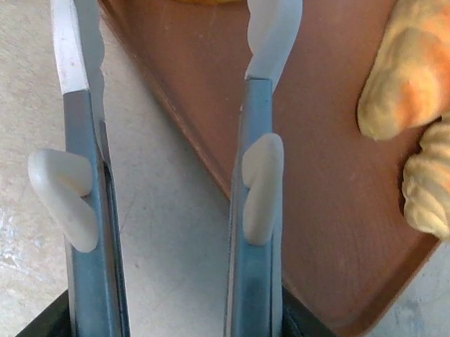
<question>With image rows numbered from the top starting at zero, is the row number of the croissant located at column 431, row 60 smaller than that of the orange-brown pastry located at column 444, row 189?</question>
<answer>yes</answer>
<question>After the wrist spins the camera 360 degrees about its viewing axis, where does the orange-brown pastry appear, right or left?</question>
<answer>right</answer>
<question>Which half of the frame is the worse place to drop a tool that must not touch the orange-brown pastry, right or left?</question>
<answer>right</answer>
